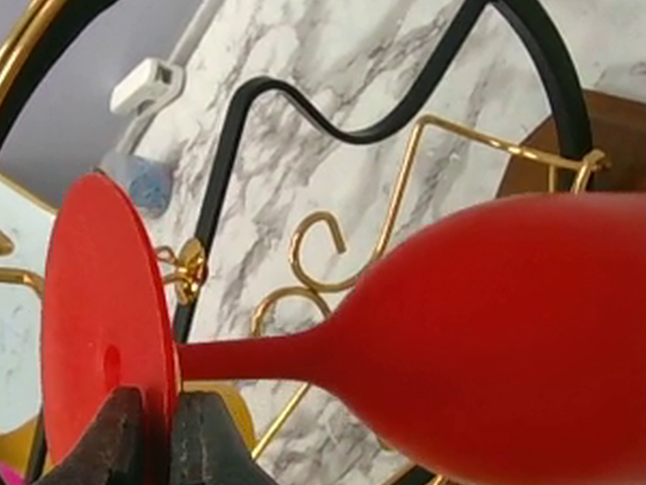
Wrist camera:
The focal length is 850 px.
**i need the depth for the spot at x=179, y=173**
roughly 30.6 in

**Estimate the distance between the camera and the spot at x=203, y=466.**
roughly 4.0 in

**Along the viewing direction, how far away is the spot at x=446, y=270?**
roughly 7.2 in

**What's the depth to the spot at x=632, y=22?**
roughly 15.9 in

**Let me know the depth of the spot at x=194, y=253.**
roughly 11.0 in

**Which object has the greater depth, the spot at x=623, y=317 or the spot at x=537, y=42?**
the spot at x=537, y=42

